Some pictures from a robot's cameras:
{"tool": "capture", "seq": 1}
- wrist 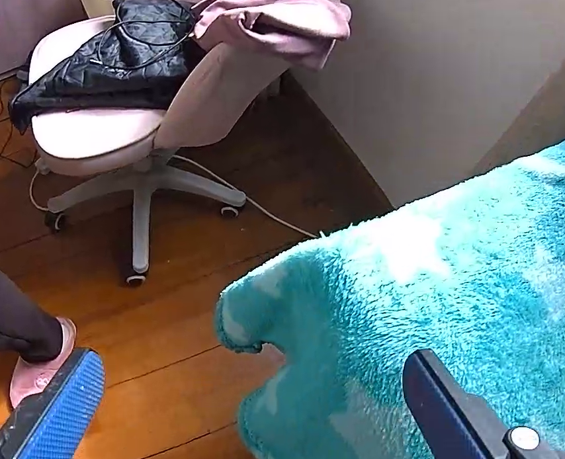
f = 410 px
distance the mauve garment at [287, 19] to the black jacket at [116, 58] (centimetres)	33.3
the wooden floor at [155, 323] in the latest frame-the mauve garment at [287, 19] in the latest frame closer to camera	mauve garment
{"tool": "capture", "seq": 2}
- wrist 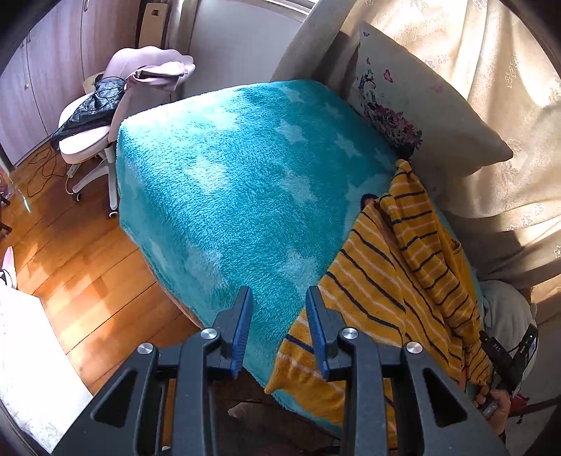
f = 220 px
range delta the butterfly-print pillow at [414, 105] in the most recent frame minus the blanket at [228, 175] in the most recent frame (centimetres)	4.6
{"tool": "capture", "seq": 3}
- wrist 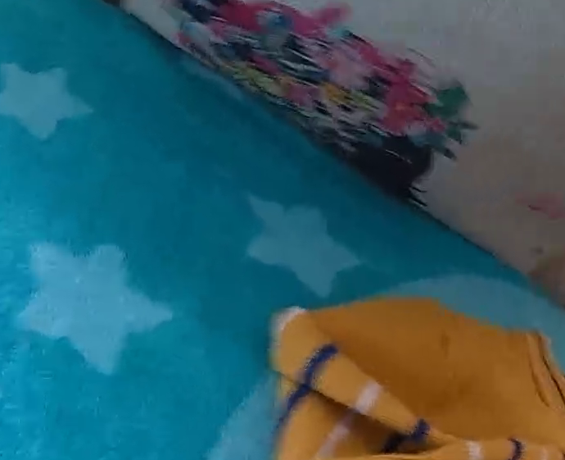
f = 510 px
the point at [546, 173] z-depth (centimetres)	23.0
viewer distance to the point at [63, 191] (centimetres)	22.1
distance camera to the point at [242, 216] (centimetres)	25.5
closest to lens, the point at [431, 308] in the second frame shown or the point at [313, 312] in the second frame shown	point at [313, 312] in the second frame shown
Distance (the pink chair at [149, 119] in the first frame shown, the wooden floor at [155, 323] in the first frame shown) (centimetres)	49.8
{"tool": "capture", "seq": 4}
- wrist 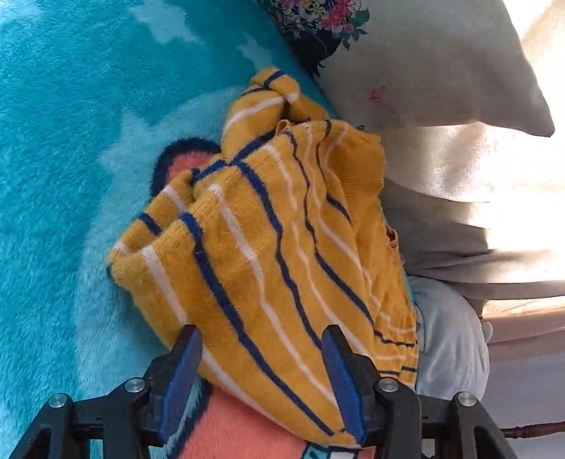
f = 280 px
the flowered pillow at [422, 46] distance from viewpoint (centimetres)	18.7
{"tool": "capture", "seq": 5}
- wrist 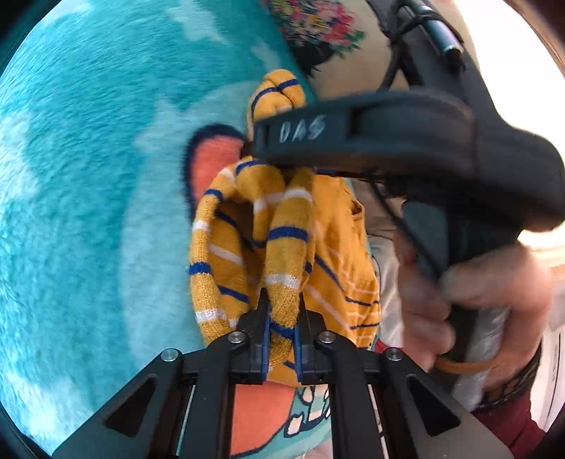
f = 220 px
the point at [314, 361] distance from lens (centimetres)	7.4
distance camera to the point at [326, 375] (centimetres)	6.9
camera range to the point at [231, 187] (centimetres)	12.9
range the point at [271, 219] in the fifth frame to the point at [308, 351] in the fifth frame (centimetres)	7.5
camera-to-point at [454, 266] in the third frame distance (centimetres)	30.7
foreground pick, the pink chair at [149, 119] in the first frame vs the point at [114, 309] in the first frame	pink chair at [149, 119] in the first frame
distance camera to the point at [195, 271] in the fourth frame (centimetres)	11.5
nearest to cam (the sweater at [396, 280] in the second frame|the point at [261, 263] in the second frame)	point at [261, 263] in the second frame
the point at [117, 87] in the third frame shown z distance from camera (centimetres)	27.3
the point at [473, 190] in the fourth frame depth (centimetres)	35.5
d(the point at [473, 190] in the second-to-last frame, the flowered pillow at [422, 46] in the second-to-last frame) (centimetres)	26.0
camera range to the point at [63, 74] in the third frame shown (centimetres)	26.3
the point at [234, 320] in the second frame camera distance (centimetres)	8.9
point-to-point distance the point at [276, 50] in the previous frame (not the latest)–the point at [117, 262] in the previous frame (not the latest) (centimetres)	26.7
